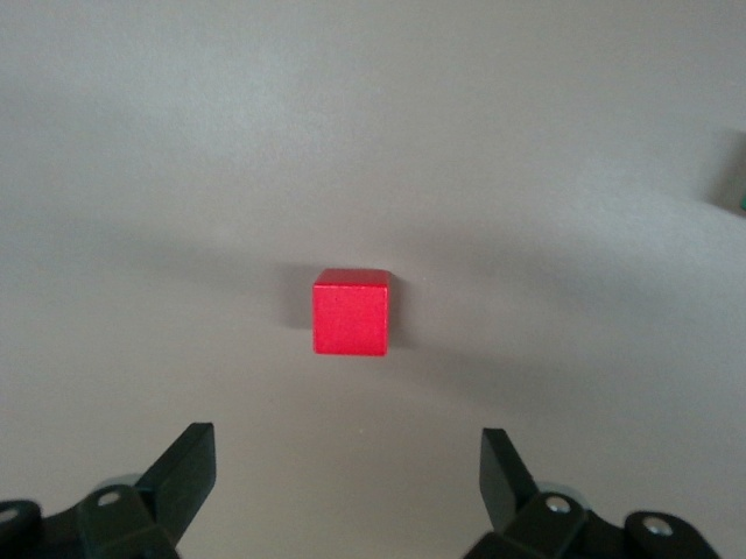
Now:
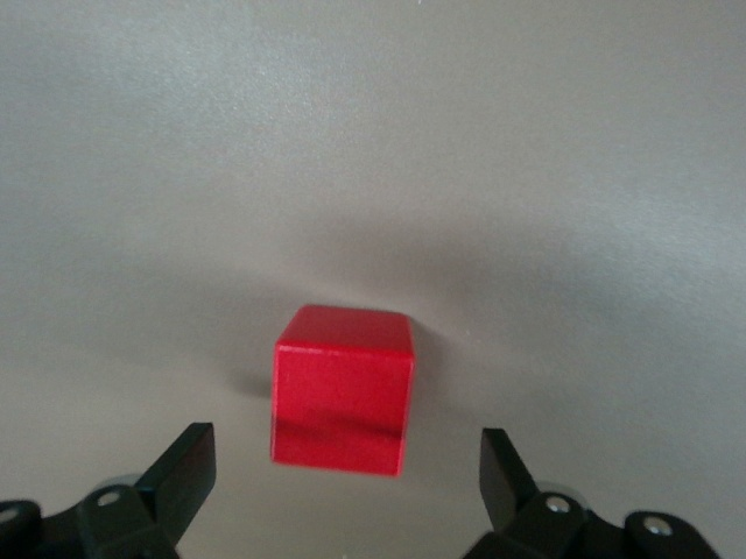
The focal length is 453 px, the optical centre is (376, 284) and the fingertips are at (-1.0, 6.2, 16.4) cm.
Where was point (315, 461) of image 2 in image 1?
[337, 349]
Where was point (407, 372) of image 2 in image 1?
[384, 294]
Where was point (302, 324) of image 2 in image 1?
[325, 276]
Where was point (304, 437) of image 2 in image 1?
[331, 334]
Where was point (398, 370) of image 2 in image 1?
[380, 294]
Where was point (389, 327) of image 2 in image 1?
[376, 276]
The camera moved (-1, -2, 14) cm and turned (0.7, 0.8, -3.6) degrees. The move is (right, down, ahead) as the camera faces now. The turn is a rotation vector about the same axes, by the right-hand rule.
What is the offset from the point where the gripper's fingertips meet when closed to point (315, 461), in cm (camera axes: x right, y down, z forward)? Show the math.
Match in image 1: (337, 349)
Lens distortion: small
Corrected for the turn = (337, 349) rotated by (-0.7, -0.8, 3.6) degrees = (326, 352)
Disparity in y = 352 - 461 = -109 px
Pixels from centre = 352 - 284 = 68 px
Depth = (focal length * move down - pixels from centre * move ahead) / disparity = (453 * (-2) - 68 * 14) / (-109) = (-906 - 952) / (-109) = -1858 / (-109) = 17.0 cm
Right of the camera = (x - centre x) * depth / focal length = (315 - 376) * 17.0 / 453 = -2.3 cm
Down from the camera = (y - centre y) * depth / focal length = (461 - 284) * 17.0 / 453 = 6.6 cm
Offset = (right, down, depth) - fingertips = (-2.3, 6.6, 17.0) - (-1.0, 6.2, 16.4) = (-1.3, 0.4, 0.6) cm
If I closed now, would that point be between the fingertips? maybe
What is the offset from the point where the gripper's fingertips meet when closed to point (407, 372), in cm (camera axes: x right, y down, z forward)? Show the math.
Match in image 1: (384, 294)
Lens distortion: small
Corrected for the turn = (384, 294) rotated by (-0.7, -0.8, 3.6) degrees = (377, 300)
Disparity in y = 300 - 372 = -72 px
Pixels from centre = 300 - 284 = 16 px
Depth = (focal length * move down - pixels from centre * move ahead) / disparity = (453 * (-2) - 16 * 14) / (-72) = (-906 - 224) / (-72) = -1130 / (-72) = 15.7 cm
Right of the camera = (x - centre x) * depth / focal length = (407 - 376) * 15.7 / 453 = 1.1 cm
Down from the camera = (y - centre y) * depth / focal length = (372 - 284) * 15.7 / 453 = 3.0 cm
Offset = (right, down, depth) - fingertips = (1.1, 3.0, 15.7) - (-1.0, 6.2, 16.4) = (2.1, -3.2, -0.7) cm
If I closed now, would that point be between the fingertips? no
